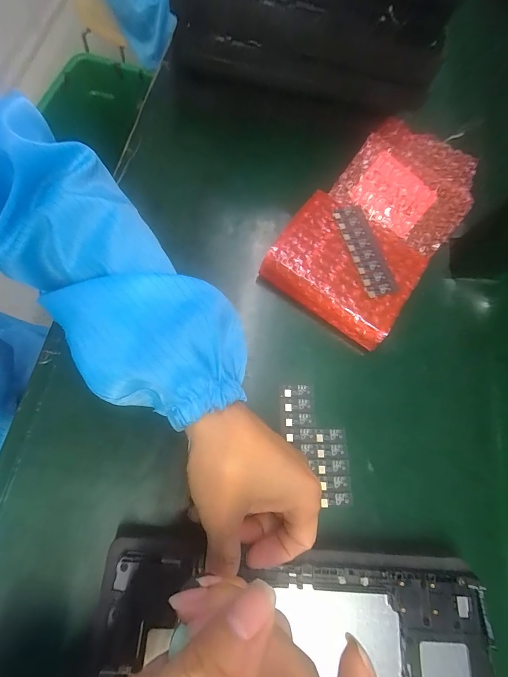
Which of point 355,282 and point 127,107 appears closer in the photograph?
point 355,282

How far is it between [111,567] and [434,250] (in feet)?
1.266

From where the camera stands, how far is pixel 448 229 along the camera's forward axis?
331mm

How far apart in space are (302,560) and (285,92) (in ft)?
1.356

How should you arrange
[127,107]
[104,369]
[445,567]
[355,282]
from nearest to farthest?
1. [104,369]
2. [445,567]
3. [355,282]
4. [127,107]

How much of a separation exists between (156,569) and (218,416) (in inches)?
4.30

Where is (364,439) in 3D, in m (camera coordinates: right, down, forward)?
(0.094, 0.088, 0.270)

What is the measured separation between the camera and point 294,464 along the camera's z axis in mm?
183

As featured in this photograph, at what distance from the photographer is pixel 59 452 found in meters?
0.222

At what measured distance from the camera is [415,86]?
32.0cm

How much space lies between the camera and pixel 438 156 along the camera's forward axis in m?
0.388

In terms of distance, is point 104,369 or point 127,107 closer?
point 104,369

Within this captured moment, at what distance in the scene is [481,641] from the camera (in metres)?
0.199

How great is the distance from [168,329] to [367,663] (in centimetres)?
15.2

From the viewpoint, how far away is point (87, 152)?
22.3 cm

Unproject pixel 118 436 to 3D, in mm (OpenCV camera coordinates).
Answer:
(-106, 77, 233)

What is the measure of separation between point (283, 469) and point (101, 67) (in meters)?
0.785

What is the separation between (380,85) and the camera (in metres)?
0.326

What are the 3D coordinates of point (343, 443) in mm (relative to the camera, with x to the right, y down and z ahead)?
(73, 88, 257)

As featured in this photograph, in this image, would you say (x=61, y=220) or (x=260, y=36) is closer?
(x=61, y=220)

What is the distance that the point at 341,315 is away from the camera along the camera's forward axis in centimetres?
28.0

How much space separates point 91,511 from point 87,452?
4.2cm

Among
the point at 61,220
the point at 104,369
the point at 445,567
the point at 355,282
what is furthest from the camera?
the point at 355,282
